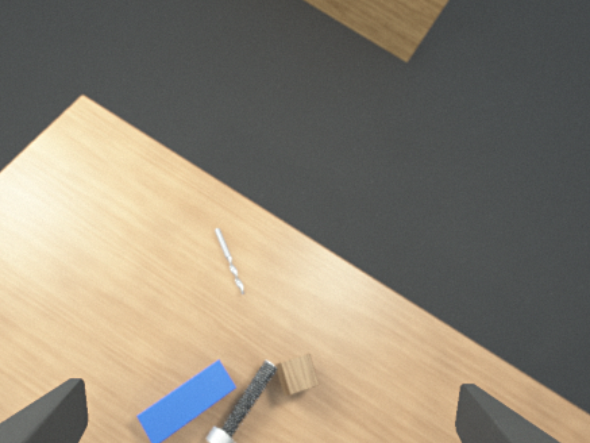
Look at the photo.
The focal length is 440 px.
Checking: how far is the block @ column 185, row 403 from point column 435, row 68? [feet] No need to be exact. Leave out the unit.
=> 5
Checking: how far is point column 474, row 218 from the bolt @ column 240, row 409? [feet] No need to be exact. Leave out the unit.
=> 4
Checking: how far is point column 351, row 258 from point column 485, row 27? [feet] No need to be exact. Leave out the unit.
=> 4
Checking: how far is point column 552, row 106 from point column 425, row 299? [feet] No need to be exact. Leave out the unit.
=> 3
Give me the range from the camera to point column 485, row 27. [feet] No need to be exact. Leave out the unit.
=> 6
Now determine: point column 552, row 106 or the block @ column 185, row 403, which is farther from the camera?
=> point column 552, row 106
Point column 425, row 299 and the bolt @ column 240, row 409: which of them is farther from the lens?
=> point column 425, row 299
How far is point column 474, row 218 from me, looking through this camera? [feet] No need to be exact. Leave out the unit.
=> 5
